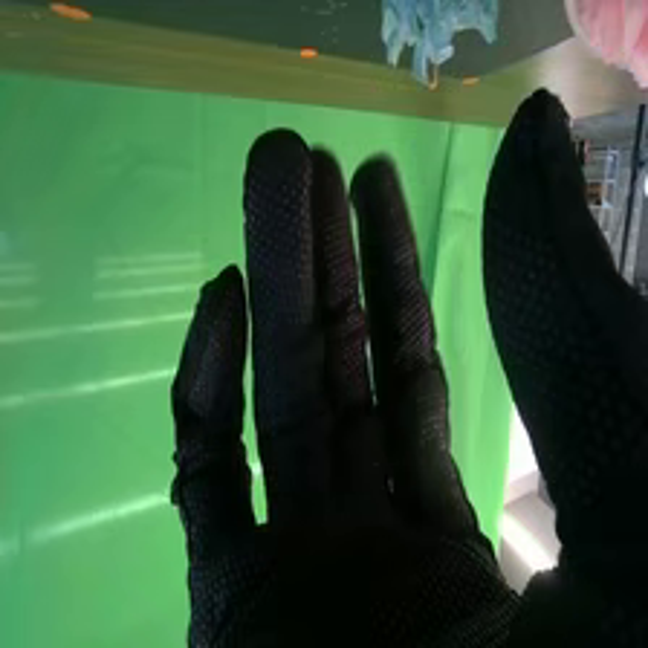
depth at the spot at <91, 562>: 38.3 centimeters
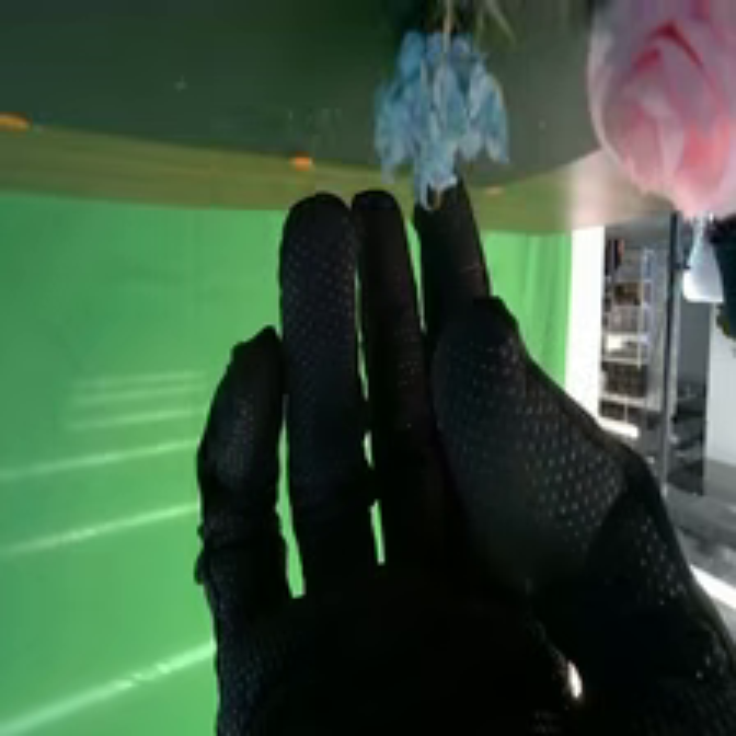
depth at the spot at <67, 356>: 31.0 centimeters
